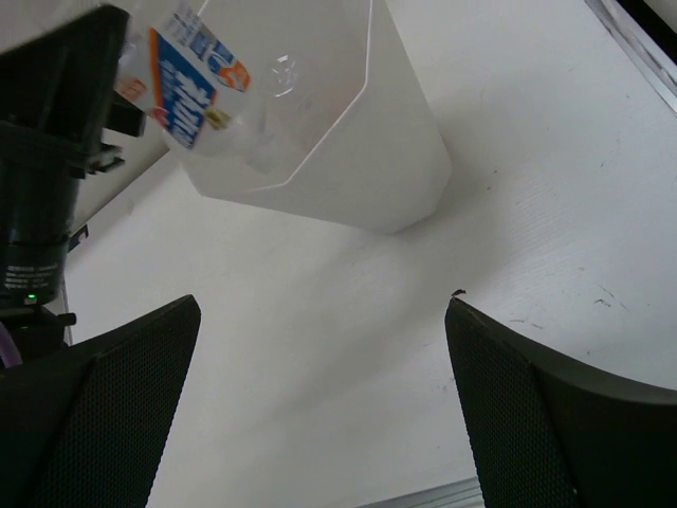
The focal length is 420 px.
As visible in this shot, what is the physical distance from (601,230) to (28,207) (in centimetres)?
51.3

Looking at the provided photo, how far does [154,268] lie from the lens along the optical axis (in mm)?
805

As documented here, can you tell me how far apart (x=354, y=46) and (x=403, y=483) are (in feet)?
1.676

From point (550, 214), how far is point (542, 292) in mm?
90

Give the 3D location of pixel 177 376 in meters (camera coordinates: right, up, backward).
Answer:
(-0.052, -0.037, -0.132)

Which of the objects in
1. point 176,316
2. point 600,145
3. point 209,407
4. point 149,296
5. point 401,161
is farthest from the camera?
point 149,296

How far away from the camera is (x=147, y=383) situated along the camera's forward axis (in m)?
0.112

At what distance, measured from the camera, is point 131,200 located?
877mm

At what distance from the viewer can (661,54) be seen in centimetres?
43.9

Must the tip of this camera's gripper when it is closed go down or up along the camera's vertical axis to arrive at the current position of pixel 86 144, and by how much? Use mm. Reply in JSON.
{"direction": "up", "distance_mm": 84}

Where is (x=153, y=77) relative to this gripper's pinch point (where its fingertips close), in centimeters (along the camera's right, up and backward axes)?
(-11.1, 13.2, -11.0)

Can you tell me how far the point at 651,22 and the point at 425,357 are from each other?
0.457 m

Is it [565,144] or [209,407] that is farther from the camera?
[209,407]

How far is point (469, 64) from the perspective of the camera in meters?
0.542

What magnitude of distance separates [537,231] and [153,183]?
724 mm

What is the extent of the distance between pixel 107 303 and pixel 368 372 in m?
0.620

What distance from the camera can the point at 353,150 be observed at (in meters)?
0.314

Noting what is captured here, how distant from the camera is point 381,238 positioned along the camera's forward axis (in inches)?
22.47

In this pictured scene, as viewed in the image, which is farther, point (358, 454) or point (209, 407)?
point (209, 407)

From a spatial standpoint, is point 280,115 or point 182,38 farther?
point 280,115

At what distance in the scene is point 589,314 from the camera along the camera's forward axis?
0.435 metres

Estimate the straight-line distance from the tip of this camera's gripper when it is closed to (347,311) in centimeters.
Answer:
43.6

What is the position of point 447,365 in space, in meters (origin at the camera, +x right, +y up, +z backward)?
(0.132, -0.128, -0.502)

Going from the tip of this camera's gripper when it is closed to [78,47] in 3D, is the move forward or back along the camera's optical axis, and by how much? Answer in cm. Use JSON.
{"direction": "forward", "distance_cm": 7.6}

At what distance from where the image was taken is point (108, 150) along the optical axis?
10.36 inches

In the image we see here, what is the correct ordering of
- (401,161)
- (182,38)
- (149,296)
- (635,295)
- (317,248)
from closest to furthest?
1. (182,38)
2. (401,161)
3. (635,295)
4. (317,248)
5. (149,296)

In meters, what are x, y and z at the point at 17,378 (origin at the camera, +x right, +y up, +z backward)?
(-0.062, -0.023, -0.079)
